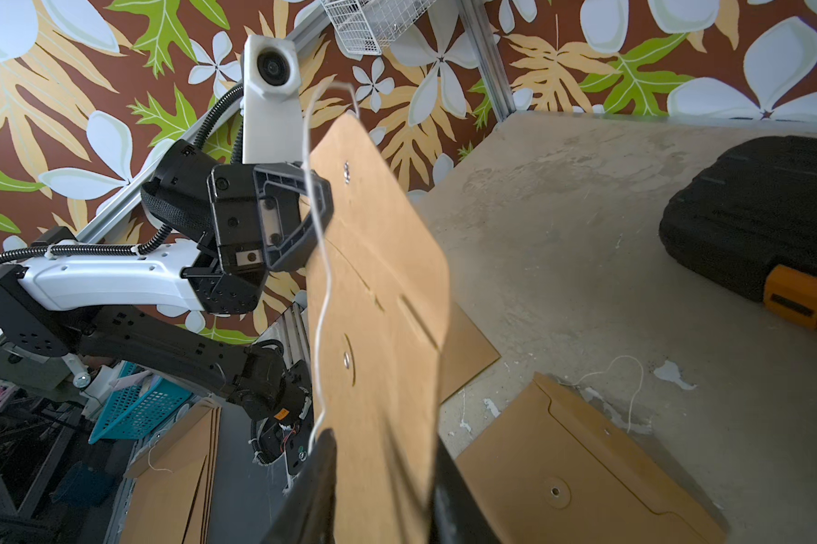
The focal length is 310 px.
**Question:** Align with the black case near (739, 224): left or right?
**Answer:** Right

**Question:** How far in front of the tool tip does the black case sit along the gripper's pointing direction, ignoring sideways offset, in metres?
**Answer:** 0.220 m

